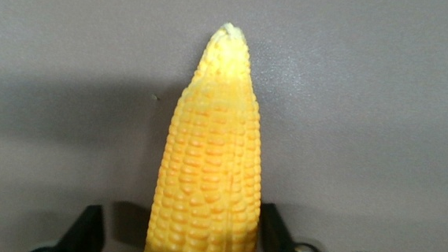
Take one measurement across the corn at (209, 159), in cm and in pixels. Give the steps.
Actual size ≈ 4.1 cm
Endpoints: (164, 153), (261, 166)
Apparent size = sqrt((261 - 164)^2 + (166 - 153)^2) = 98 px
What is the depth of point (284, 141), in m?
0.153
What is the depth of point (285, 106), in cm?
15.2
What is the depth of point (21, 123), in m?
0.150
